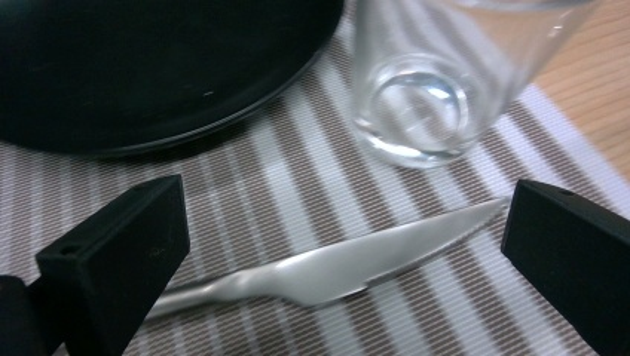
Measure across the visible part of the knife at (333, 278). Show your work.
True size ≈ 2.0 cm
Endpoints: (325, 247), (339, 298)
Size in the image = √((339 − 325)² + (298 − 247)²) = 53 px
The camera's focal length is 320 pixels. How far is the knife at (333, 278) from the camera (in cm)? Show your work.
Depth = focal length × true size / size in the image = 320 × 2.0 / 53 = 12.1 cm
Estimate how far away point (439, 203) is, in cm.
14.2
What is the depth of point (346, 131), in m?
0.16
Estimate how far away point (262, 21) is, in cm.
18.9
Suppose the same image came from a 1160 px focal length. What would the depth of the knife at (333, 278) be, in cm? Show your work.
Depth = focal length × true size / size in the image = 1160 × 2.0 / 53 = 43.8 cm
